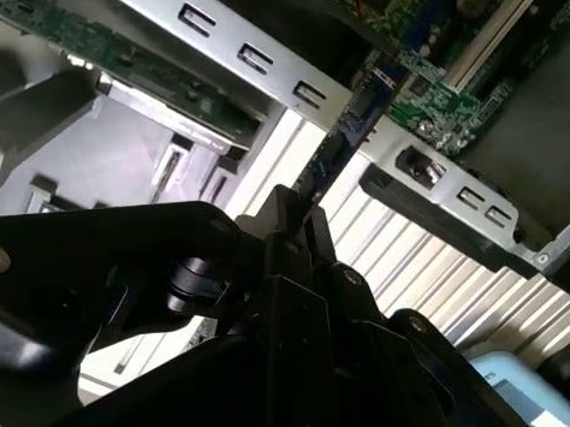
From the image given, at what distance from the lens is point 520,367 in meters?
0.41

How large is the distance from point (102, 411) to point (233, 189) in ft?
1.00

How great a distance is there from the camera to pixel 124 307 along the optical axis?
92 millimetres

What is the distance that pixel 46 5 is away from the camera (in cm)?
26.8

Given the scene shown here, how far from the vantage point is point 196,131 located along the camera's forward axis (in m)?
0.27

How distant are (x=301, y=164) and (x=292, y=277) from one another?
256 mm

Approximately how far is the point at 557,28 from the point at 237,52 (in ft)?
0.82

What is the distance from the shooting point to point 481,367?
0.41m

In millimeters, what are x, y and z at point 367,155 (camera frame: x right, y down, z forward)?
(30, -21, 177)

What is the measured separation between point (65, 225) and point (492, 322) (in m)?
0.43

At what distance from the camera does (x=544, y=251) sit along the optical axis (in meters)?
0.21

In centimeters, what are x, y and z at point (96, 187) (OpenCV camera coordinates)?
(-14.1, -2.0, 35.3)

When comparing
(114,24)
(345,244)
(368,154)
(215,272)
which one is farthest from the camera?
(345,244)

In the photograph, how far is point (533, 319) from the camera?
0.43m

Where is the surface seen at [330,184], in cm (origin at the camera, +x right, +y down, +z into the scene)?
(1.4, -0.9, 15.0)

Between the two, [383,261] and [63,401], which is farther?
[383,261]

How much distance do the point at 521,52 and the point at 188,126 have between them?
220 millimetres

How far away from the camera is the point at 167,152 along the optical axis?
323mm

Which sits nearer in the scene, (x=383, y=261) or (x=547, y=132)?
(x=547, y=132)

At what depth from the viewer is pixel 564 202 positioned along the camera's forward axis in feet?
0.81

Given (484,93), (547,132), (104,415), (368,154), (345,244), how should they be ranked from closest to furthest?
(104,415)
(368,154)
(547,132)
(484,93)
(345,244)

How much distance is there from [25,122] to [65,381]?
214 millimetres
